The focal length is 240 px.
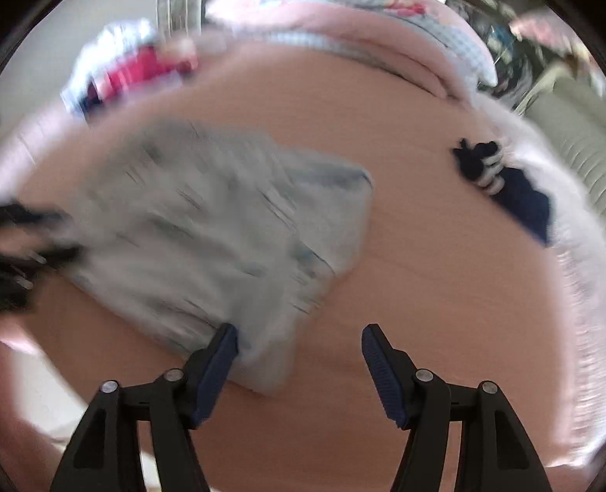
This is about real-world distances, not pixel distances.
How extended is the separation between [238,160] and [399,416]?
191 millimetres

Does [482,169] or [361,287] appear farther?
[482,169]

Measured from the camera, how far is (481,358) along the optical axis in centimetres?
13.7

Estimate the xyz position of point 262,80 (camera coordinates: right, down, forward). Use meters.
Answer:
(-0.078, -0.324, 0.383)

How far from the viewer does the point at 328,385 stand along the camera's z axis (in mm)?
126

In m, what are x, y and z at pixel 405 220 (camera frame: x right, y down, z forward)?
(0.094, -0.024, 0.206)

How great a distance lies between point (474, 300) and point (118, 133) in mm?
517

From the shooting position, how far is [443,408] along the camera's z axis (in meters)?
0.05

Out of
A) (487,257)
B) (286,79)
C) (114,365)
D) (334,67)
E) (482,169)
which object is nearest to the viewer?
(114,365)

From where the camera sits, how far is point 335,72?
0.45m

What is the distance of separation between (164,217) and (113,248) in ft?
0.17

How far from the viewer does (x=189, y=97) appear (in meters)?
0.34

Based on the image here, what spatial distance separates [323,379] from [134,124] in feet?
1.43

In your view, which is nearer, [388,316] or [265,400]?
[265,400]

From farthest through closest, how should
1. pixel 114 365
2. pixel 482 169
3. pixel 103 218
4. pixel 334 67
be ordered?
pixel 334 67 > pixel 482 169 > pixel 103 218 > pixel 114 365

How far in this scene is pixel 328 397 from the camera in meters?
0.12

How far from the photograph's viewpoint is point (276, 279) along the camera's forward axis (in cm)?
13.8

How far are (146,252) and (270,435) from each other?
14.7 centimetres

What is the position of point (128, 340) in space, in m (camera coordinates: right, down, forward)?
(-0.124, 0.064, 0.127)

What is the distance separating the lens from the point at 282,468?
0.10 m

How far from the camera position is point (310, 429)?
0.11 meters

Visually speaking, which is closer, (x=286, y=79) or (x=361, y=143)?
(x=361, y=143)

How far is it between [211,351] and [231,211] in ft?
0.33
